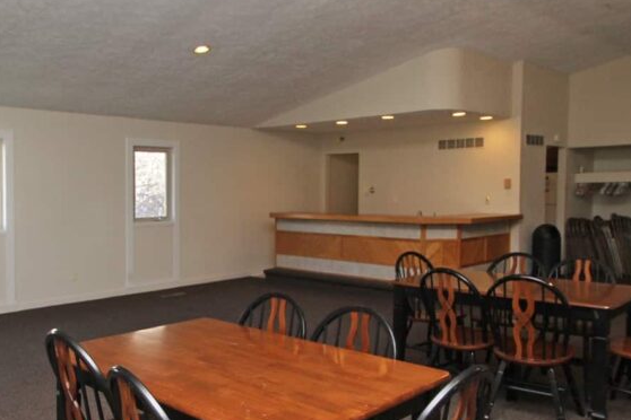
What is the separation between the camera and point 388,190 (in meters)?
10.4

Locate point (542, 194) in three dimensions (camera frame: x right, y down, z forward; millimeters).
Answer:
(3253, -193, 9482)

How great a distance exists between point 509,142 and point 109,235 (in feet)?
17.9

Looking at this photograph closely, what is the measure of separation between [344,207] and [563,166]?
3.67m

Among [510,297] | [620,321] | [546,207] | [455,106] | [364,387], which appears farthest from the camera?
[546,207]

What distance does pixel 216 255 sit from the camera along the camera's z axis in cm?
941

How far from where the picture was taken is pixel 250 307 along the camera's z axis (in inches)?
128

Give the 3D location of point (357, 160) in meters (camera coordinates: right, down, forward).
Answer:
(0.75, -0.85, 11.73)

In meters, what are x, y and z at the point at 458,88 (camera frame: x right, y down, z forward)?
(1.67, -1.40, 7.82)

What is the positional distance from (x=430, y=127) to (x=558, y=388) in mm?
6560

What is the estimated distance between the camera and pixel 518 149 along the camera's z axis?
889 cm

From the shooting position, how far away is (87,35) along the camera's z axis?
5.73 metres

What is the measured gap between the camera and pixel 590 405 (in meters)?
3.62

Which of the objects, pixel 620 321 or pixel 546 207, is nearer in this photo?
pixel 620 321

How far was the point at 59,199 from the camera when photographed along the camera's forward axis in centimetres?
752

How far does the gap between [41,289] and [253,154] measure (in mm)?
3940

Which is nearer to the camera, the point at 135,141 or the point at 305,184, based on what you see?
the point at 135,141

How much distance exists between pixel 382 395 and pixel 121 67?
5.44m

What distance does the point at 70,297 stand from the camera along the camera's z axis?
25.0ft

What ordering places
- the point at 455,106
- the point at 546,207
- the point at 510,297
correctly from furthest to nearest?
the point at 546,207, the point at 455,106, the point at 510,297

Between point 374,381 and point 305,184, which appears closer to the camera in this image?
point 374,381

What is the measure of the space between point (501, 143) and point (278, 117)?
3134mm

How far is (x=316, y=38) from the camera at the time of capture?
6897 millimetres
